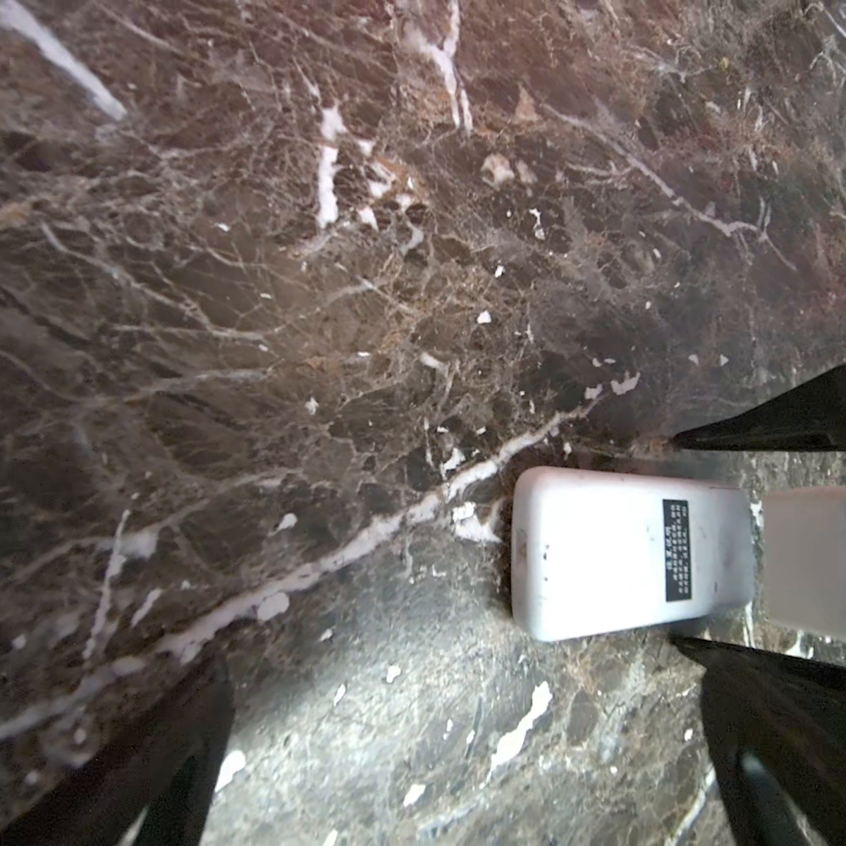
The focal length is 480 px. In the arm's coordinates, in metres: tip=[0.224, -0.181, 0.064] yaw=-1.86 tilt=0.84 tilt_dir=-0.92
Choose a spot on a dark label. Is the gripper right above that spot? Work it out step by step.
Dark label: pixel (677, 506)
Spot straight below the gripper: (355, 625)
Error right in the image: about 0.129 m
Error up in the image: about 0.030 m
Image right, in the arm's axes = (cos(yaw), sin(yaw)) = (cos(-1.86), sin(-1.86)) = (-0.285, -0.958)
Image up, in the arm's axes = (-sin(yaw), cos(yaw)) = (0.958, -0.285)
Move = error right * image right + error up * image up = 0.129 * (-0.285, -0.958) + 0.030 * (0.958, -0.285) = (-0.008, -0.132) m
New position = tip + move = (0.224, -0.181) + (-0.008, -0.132) = (0.216, -0.313) m
Distance to move = sqrt((-0.008)^2 + (-0.132)^2) = 0.132 m
Lined up (within 0.02 m)? 0.132 >= 0.02, so no
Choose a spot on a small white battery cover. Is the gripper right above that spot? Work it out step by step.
Small white battery cover: pixel (629, 550)
Spot straight below the gripper: (355, 625)
Error right in the image: about 0.099 m
Error up in the image: about 0.016 m
Image right, in the arm's axes = (cos(yaw), sin(yaw)) = (cos(-1.86), sin(-1.86)) = (-0.285, -0.958)
Image up, in the arm's axes = (-sin(yaw), cos(yaw)) = (0.958, -0.285)
Move = error right * image right + error up * image up = 0.099 * (-0.285, -0.958) + 0.016 * (0.958, -0.285) = (-0.013, -0.099) m
New position = tip + move = (0.224, -0.181) + (-0.013, -0.099) = (0.211, -0.280) m
Distance to move = sqrt((-0.013)^2 + (-0.099)^2) = 0.100 m
Lined up (within 0.02 m)? 0.100 >= 0.02, so no
